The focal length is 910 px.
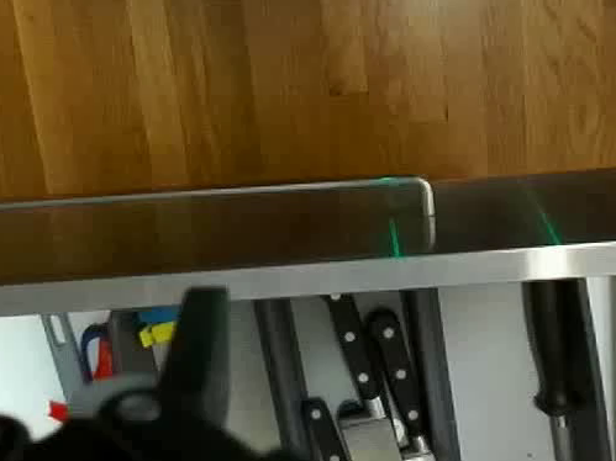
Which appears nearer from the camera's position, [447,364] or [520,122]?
[447,364]

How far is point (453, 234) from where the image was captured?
53.8 cm

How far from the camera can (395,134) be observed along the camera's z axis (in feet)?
4.43

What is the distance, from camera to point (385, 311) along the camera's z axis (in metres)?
0.65

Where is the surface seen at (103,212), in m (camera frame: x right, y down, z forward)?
(-0.139, -0.012, 0.612)

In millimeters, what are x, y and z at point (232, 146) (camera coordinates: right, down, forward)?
(-115, -128, 1371)

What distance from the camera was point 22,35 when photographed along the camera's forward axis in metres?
1.35

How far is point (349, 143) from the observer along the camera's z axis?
4.454 ft

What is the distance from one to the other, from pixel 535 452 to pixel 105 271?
366 mm

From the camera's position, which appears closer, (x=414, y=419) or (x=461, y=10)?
(x=414, y=419)

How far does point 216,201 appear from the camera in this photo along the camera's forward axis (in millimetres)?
609

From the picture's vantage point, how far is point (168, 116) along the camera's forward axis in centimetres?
136.6

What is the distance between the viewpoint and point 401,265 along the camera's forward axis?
50.1 cm

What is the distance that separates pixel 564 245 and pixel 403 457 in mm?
252

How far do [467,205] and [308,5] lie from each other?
0.78 m

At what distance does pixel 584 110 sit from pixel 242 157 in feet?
1.67

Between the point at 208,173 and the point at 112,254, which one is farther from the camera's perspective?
the point at 208,173
